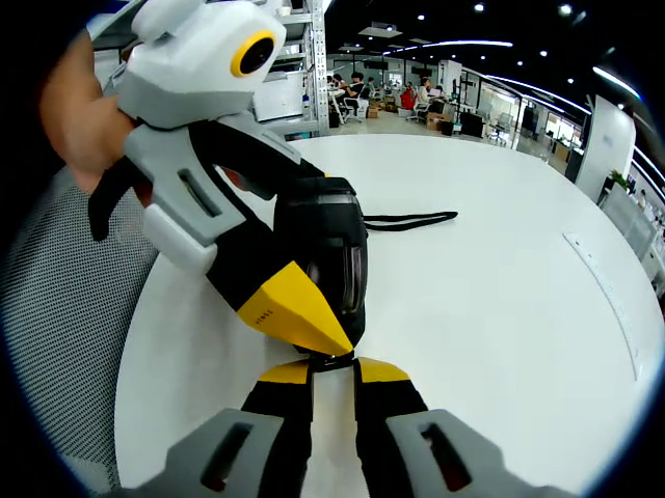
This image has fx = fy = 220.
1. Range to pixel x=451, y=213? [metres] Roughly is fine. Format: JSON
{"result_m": 0.21}
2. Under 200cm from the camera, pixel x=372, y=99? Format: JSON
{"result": false}
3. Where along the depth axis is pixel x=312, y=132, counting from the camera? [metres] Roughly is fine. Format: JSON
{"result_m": 0.89}
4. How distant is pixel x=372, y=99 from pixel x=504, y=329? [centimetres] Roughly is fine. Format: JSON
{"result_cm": 571}
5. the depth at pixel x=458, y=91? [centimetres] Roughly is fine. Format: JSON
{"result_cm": 319}
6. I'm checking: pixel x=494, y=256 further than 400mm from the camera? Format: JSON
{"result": false}
